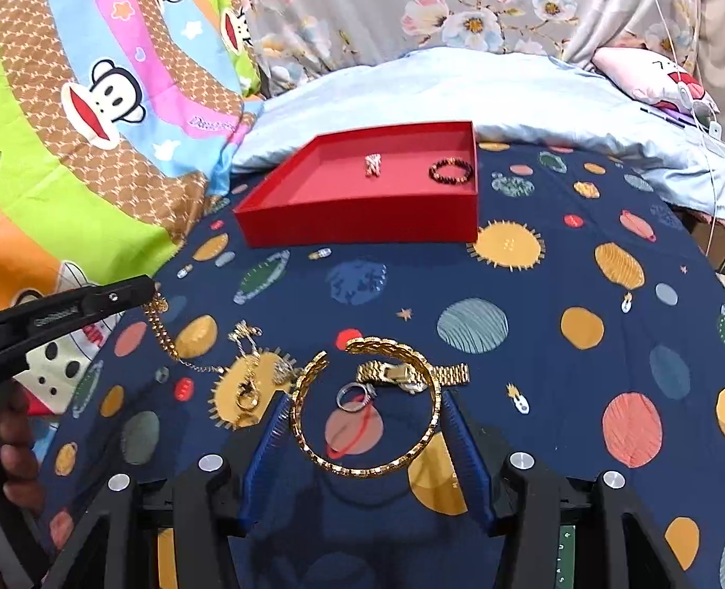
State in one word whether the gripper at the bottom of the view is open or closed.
Open

For the red tray at pixel x=365, y=222 and the navy planet-print cloth at pixel x=578, y=385, how much farther from the camera is the first?
125 millimetres

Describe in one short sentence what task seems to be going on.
Jewelry is being picked up and sorted, probably into a box.

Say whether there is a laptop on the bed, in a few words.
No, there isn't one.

